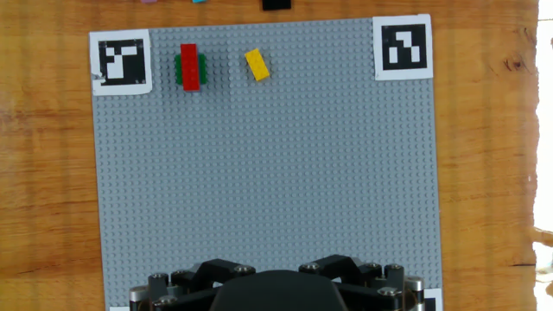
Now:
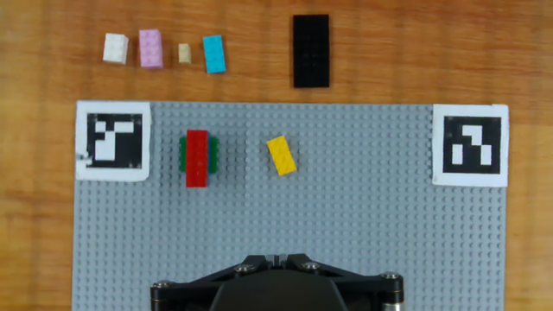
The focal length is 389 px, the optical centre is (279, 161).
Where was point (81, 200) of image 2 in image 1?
[99, 113]
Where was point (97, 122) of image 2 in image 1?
[107, 48]
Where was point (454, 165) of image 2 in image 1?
[391, 64]
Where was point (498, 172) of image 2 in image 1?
[425, 66]
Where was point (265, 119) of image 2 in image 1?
[242, 37]
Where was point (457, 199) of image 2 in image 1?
[395, 90]
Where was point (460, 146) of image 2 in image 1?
[395, 48]
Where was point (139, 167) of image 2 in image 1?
[144, 82]
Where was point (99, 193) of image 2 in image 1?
[113, 105]
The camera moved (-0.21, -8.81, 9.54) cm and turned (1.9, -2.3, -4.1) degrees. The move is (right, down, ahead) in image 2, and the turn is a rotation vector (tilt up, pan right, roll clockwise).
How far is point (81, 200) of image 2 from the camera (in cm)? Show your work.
Match in image 1: (99, 113)
Lens distortion: small
Corrected for the turn = (99, 113) rotated by (-1.9, 2.3, 4.1) degrees = (122, 115)
Parallax in y = 115 - 200 = -85 px
Pixels from centre = 115 - 161 = -46 px
Depth = (focal length * move down - pixels from centre * move ahead) / parallax = (389 * (-8.81) - (-46) * 9.54) / (-85) = (-3427.09 - (-438.84)) / (-85) = -2988.25 / (-85) = 35.2 cm
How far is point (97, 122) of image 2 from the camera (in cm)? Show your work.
Match in image 1: (107, 48)
Lens distortion: small
Corrected for the turn = (107, 48) rotated by (-1.9, 2.3, 4.1) degrees = (135, 52)
Parallax in y = 52 - 122 = -70 px
Pixels from centre = 52 - 161 = -109 px
Depth = (focal length * move down - pixels from centre * move ahead) / parallax = (389 * (-8.81) - (-109) * 9.54) / (-70) = (-3427.09 - (-1039.86)) / (-70) = -2387.23 / (-70) = 34.1 cm
